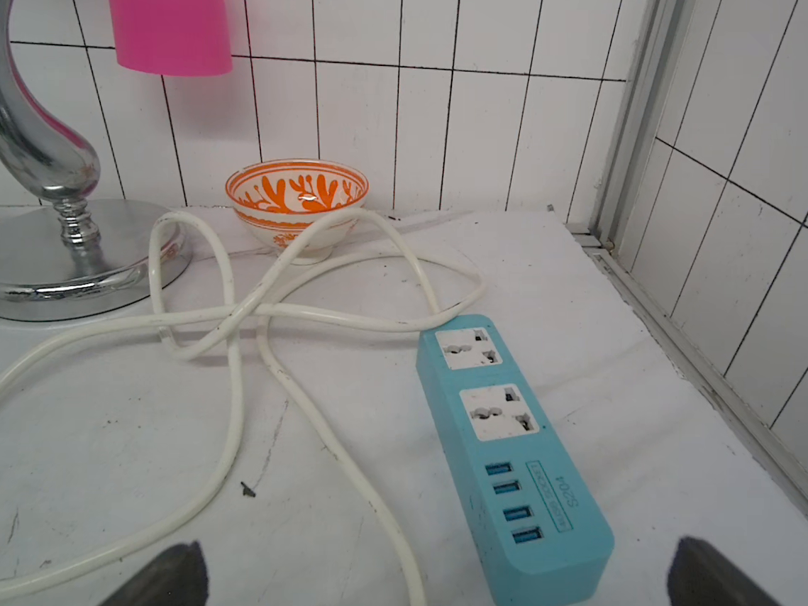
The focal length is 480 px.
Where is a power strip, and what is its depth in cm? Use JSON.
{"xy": [539, 528], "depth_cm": 19.8}
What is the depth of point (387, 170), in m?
0.484
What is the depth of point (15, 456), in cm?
24.2
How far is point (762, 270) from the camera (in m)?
0.335
